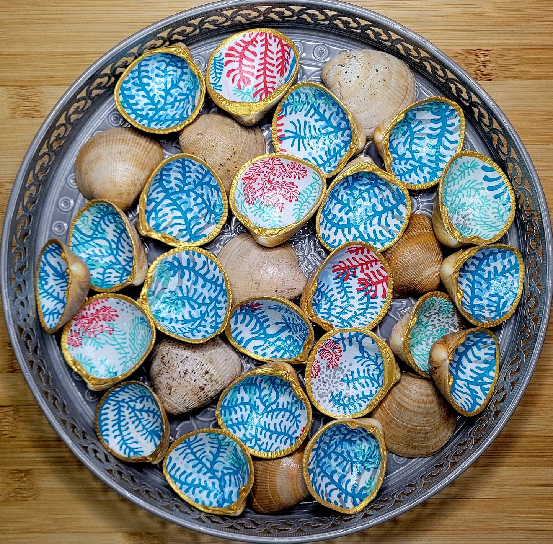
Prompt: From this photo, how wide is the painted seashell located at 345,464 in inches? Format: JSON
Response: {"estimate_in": 2.0}

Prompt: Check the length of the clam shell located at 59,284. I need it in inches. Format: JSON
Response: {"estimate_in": 1.9}

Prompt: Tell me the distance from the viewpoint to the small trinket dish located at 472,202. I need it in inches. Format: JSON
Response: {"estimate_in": 17.6}

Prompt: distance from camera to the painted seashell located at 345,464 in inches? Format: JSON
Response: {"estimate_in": 17.2}

